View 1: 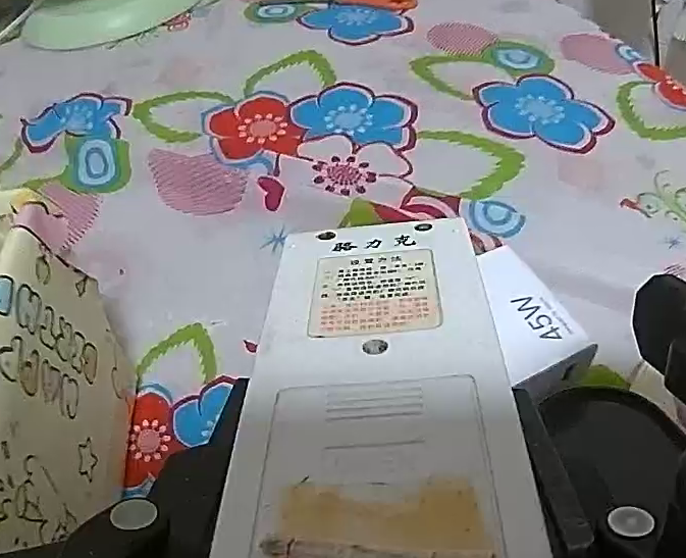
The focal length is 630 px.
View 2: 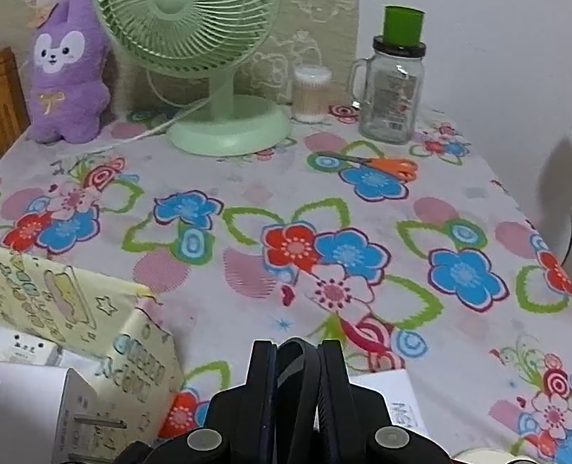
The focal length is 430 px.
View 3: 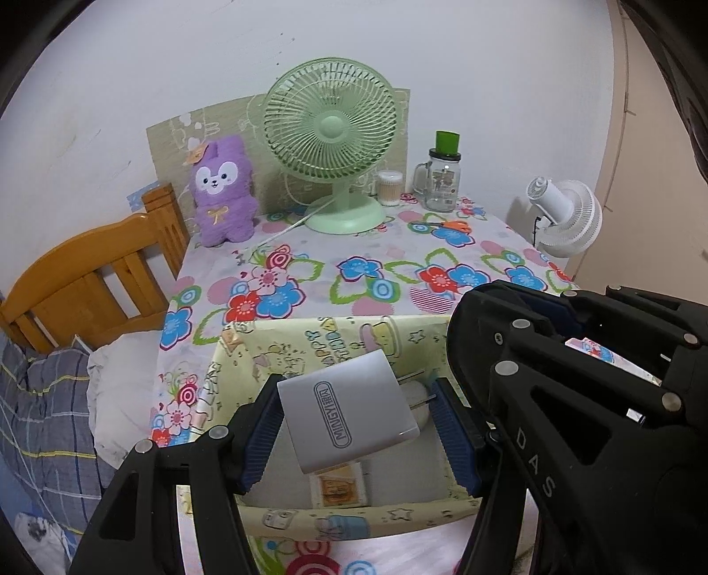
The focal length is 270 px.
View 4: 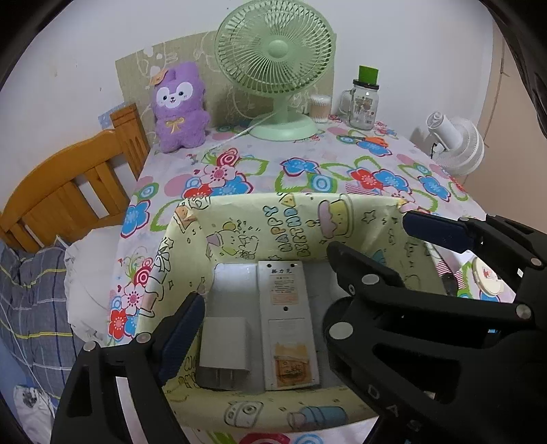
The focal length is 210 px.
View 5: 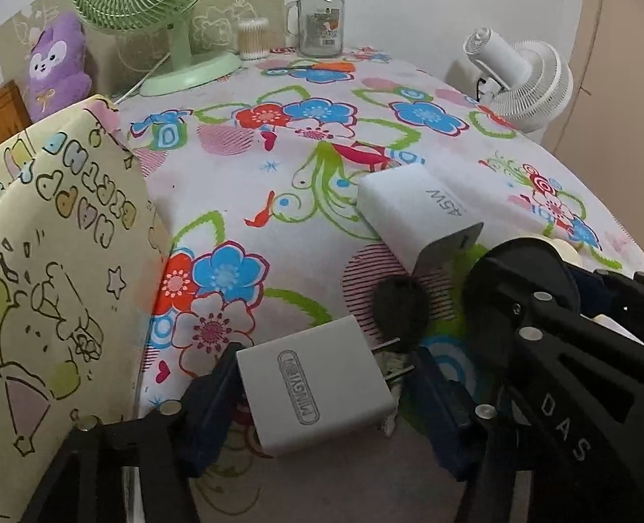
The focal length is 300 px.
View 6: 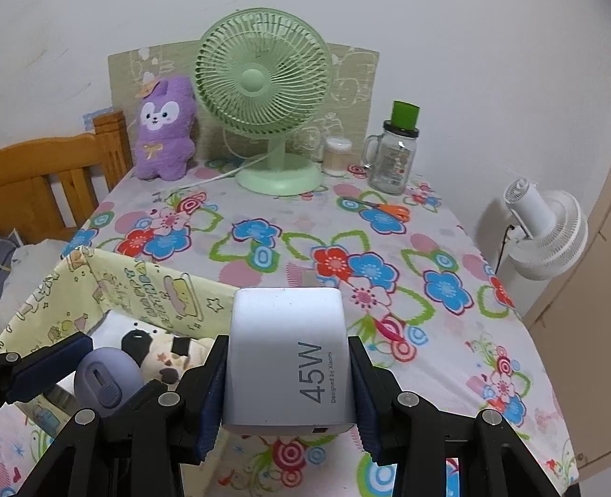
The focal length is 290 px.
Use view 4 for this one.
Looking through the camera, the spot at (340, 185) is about 31.5 centimeters away.
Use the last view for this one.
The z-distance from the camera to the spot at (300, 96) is 37.7 centimeters.
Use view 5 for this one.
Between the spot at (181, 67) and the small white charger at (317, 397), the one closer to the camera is the small white charger at (317, 397).
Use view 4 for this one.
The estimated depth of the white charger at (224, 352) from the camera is 14.6 centimeters.
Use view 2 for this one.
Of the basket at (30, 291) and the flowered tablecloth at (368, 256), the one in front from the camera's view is the basket.
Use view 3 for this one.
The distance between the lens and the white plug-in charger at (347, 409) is 9.4 centimeters.
